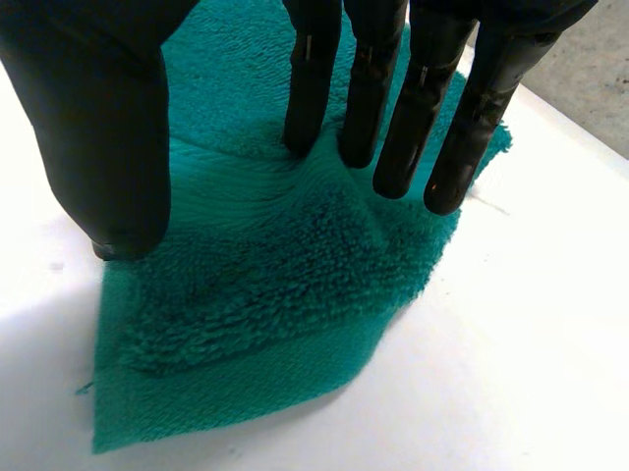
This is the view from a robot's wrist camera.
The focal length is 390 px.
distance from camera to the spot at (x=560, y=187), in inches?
about 12.4 inches
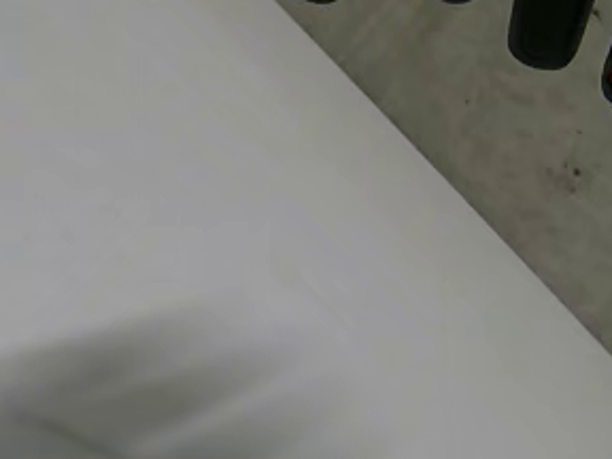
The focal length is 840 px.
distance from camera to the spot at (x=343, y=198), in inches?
about 19.4 inches
